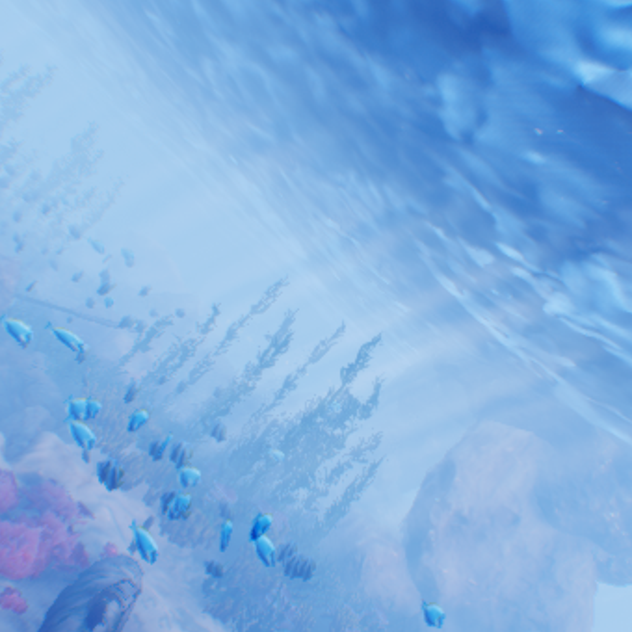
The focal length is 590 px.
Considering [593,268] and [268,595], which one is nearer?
[593,268]

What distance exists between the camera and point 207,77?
88.6ft

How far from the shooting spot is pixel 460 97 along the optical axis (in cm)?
1296

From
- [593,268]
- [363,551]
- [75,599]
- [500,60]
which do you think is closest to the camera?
[75,599]

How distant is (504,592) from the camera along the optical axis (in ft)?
75.7

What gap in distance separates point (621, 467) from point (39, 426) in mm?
23008

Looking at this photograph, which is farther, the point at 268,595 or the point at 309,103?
the point at 309,103

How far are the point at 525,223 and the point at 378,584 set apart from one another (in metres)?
14.5

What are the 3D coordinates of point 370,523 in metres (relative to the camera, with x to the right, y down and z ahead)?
(2.32, 8.77, 24.16)

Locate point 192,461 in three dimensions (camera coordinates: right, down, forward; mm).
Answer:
(-4558, 5514, 21903)

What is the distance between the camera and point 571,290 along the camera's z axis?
53.6ft

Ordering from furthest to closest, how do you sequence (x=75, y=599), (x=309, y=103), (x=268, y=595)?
1. (x=309, y=103)
2. (x=268, y=595)
3. (x=75, y=599)

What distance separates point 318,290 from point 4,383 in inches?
1741

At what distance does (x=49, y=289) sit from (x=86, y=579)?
25.9 meters

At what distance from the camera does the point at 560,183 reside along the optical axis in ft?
41.3

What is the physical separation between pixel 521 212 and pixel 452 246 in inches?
228

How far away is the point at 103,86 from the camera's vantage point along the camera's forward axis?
56.5 metres

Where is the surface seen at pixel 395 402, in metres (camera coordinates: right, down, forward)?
(5.53, 6.15, 40.60)

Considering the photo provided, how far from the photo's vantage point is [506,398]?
98.1ft

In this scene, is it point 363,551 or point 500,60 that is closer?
point 500,60

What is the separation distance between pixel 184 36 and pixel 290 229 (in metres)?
20.0

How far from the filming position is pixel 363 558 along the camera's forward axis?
72.1 feet

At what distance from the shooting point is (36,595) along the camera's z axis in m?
10.3
